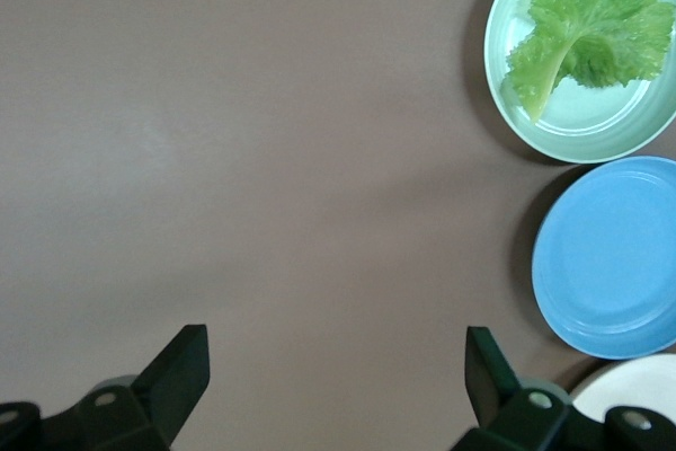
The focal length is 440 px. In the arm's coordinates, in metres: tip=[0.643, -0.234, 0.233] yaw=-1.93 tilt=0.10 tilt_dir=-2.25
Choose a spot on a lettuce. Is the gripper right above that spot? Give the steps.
Lettuce: at (593, 21)
Going straight down, the gripper lands at: (329, 223)
Error right in the picture ≈ 0.231 m
Error up in the picture ≈ 0.172 m
Picture right, in the arm's axes = (cos(yaw), sin(yaw)) = (cos(-1.93), sin(-1.93)) = (-0.352, -0.936)
Picture up, in the arm's axes = (-sin(yaw), cos(yaw)) = (0.936, -0.352)
Move = error right · picture right + error up · picture up = 0.231 · (-0.352, -0.936) + 0.172 · (0.936, -0.352) = (0.080, -0.277) m
New position = tip + move = (0.643, -0.234) + (0.080, -0.277) = (0.723, -0.511) m
Length of the move = √(0.080² + (-0.277)²) = 0.288 m
Lined up (within 0.02 m)? 0.288 ≥ 0.02, so no
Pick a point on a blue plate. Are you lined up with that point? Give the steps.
Blue plate: at (632, 259)
Going straight down, the gripper lands at: (329, 223)
Error right in the picture ≈ 0.297 m
Error up in the picture ≈ -0.048 m
Picture right, in the arm's axes = (cos(yaw), sin(yaw)) = (cos(-1.93), sin(-1.93)) = (-0.352, -0.936)
Picture up, in the arm's axes = (-sin(yaw), cos(yaw)) = (0.936, -0.352)
Move = error right · picture right + error up · picture up = 0.297 · (-0.352, -0.936) + (-0.048) · (0.936, -0.352) = (-0.149, -0.261) m
New position = tip + move = (0.643, -0.234) + (-0.149, -0.261) = (0.494, -0.495) m
Length of the move = √((-0.149)² + (-0.261)²) = 0.301 m
Lined up (within 0.02 m)? 0.301 ≥ 0.02, so no
